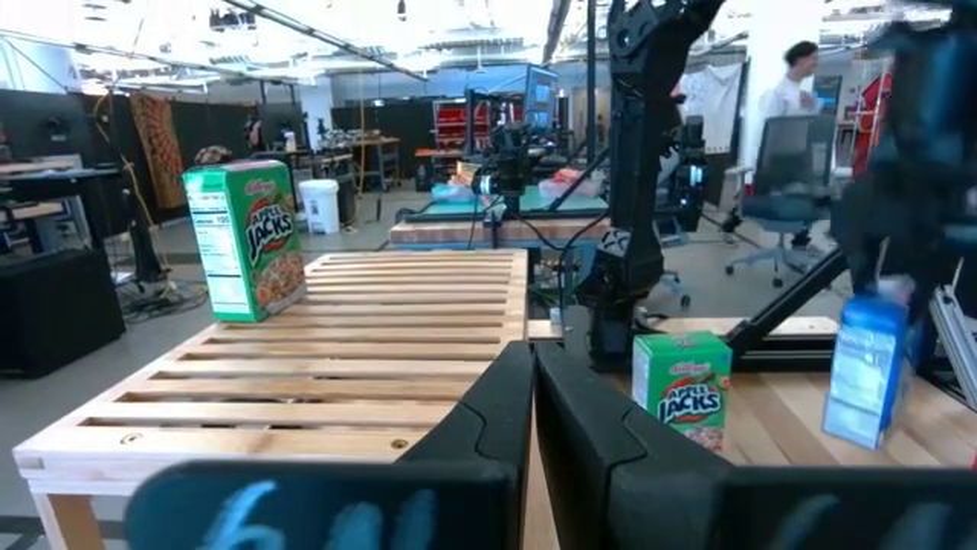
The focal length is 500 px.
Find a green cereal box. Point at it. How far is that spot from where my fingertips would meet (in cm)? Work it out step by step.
Where the fingertips would meet: pixel (537, 365), depth ≈ 11.0 cm
Green cereal box: pixel (238, 191), depth ≈ 37.3 cm
Forward = object depth − fingertip depth = 37.3 − 11.0 = 26.3 cm
Right of the fingertips ≈ -20.2 cm
Down from the fingertips ≈ -8.5 cm
Distance = √(forward² + right² + down²) = √(26.3² + (-20.2)² + (-8.5)²) = 34.2 cm
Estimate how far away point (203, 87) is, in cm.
481.0
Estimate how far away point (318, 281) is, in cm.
49.9
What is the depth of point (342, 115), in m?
5.165
